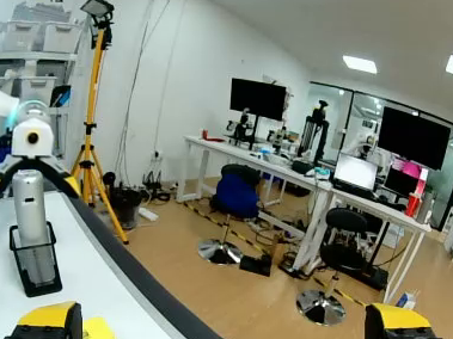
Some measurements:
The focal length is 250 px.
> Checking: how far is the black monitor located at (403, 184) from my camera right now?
60.8 in
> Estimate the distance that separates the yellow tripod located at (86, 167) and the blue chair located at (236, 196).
44.5 in
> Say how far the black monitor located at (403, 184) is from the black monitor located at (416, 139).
15.6 in
